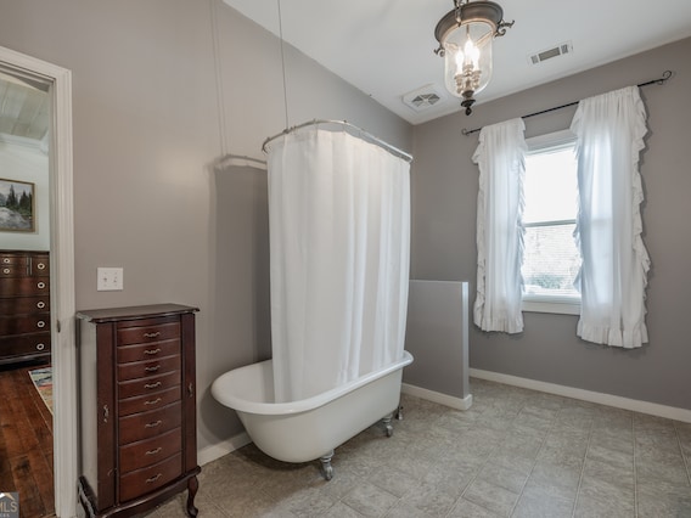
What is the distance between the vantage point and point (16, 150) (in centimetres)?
367

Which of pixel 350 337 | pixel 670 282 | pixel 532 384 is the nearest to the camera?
pixel 350 337

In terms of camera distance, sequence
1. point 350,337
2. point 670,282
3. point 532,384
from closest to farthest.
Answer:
point 350,337
point 670,282
point 532,384

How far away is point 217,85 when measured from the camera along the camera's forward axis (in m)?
1.98

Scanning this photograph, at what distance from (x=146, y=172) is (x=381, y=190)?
4.38 feet

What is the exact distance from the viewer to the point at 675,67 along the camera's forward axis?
2.54 meters

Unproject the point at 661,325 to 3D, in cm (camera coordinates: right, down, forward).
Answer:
(241, 51, 258)

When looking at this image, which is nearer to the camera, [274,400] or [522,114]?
[274,400]

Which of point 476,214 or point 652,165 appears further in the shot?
point 476,214

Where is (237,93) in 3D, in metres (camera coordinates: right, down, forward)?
(-0.72, -1.10, 2.09)

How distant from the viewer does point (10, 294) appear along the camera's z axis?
336 centimetres

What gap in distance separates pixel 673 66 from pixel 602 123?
538 millimetres

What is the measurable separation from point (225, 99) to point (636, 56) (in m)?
3.21

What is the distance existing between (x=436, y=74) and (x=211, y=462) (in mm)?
3397

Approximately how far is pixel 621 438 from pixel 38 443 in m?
3.83

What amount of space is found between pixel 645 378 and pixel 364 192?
272 centimetres

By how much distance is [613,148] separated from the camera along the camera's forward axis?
8.76 ft

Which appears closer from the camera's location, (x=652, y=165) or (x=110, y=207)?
(x=110, y=207)

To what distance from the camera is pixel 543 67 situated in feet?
9.24

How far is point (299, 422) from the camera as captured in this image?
62.0 inches

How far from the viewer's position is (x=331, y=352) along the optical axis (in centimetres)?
174

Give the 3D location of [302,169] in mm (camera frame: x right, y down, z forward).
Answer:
(-237, -479, 1709)

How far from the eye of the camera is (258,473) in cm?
177
